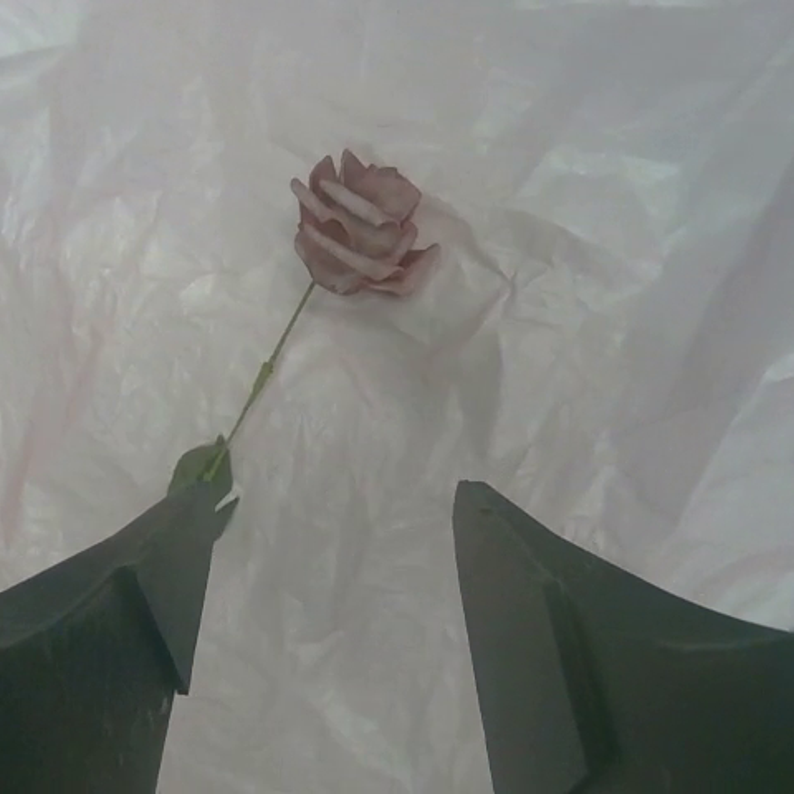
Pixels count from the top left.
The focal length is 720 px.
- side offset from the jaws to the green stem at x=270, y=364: Left by 2.4cm.
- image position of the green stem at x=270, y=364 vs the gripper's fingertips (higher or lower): Higher.
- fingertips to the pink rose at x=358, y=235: 9.8cm.
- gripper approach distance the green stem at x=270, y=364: 10.3cm.
